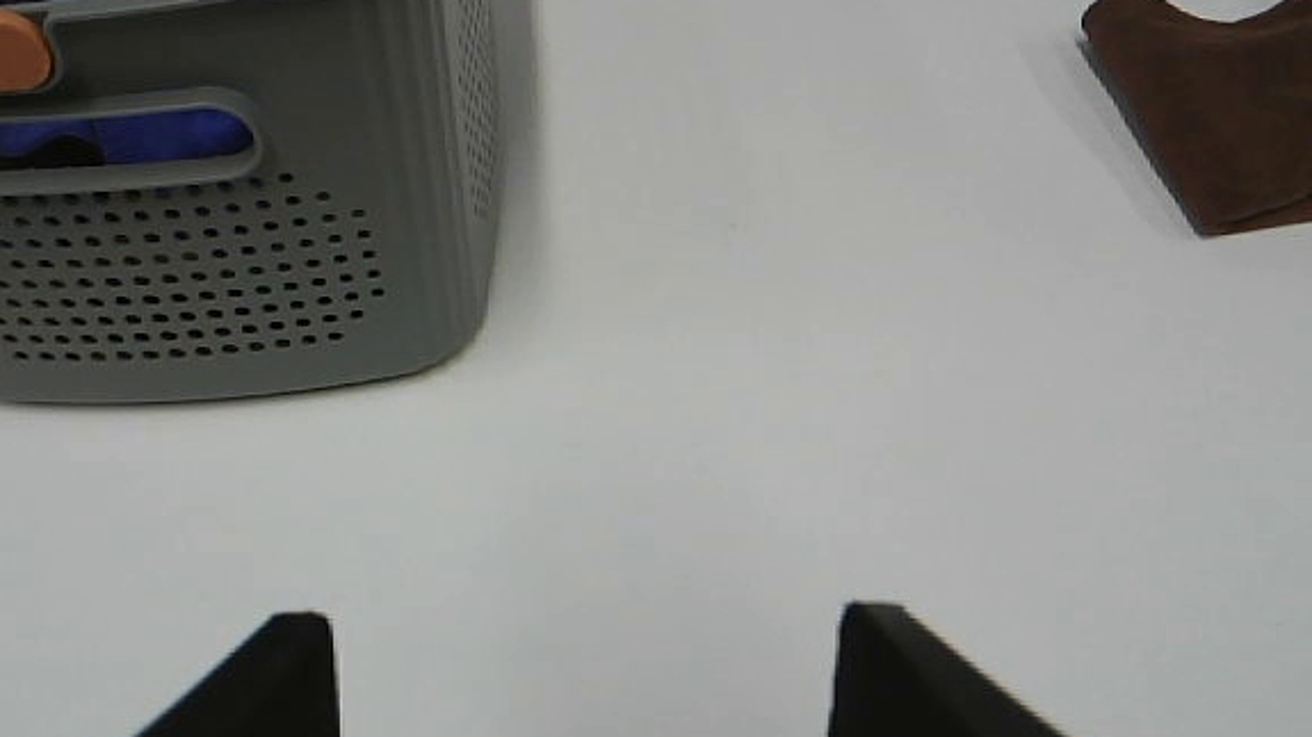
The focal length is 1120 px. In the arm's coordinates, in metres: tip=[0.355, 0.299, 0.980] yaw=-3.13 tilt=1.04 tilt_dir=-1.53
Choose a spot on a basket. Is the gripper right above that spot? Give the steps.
Basket: pixel (316, 258)
Where the gripper would land: below the image
Gap right in the image ≈ -0.100 m
Gap up in the image ≈ 0.248 m
Image right, in the arm's axes = (cos(yaw), sin(yaw)) = (cos(-3.13), sin(-3.13)) = (-1.000, -0.012)
Image up, in the arm's axes = (-sin(yaw), cos(yaw)) = (0.012, -1.000)
Move = gap right × image right + gap up × image up = -0.100 × (-1.000, -0.012) + 0.248 × (0.012, -1.000) = (0.103, -0.247) m
Target = tip + move = (0.355, 0.299) + (0.103, -0.247) = (0.458, 0.052) m
Length of the move = √(0.103² + (-0.247)²) = 0.268 m
Lined up (within 0.02 m)? 0.268 ≥ 0.02, so no
